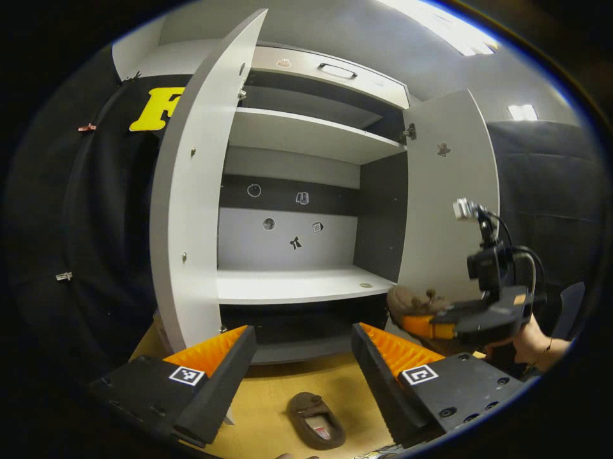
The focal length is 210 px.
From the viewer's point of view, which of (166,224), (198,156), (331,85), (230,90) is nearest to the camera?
(166,224)

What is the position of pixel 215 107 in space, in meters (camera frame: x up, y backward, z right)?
(0.159, -0.175, -0.102)

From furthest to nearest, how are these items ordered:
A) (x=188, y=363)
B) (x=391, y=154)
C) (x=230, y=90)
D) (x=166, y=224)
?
(x=391, y=154) → (x=230, y=90) → (x=166, y=224) → (x=188, y=363)

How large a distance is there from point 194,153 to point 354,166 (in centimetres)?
68.9

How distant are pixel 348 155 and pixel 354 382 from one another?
0.81 metres

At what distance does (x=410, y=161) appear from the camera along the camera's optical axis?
1.591ft

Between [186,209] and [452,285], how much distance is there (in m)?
0.48

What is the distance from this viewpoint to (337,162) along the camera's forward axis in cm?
71.9

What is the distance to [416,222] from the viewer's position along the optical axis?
467mm

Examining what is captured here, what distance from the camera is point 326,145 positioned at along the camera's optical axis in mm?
560

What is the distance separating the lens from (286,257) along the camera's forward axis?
68.5 centimetres

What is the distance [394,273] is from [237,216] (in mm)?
516

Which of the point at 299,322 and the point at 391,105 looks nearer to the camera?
the point at 391,105

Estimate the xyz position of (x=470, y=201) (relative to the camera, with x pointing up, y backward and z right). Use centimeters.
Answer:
(6.7, -30.7, 32.9)

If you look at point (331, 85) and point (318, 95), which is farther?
point (318, 95)

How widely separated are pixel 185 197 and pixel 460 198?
0.47 metres

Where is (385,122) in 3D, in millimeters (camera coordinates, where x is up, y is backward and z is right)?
(415, -569, 271)

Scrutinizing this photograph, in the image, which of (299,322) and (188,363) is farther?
(299,322)

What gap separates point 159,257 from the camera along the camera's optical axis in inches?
4.37

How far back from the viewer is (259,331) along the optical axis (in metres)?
0.52

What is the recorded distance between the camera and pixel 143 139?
570 millimetres

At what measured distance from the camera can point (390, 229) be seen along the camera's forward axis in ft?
1.87

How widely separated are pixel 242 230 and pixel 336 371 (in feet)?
1.93
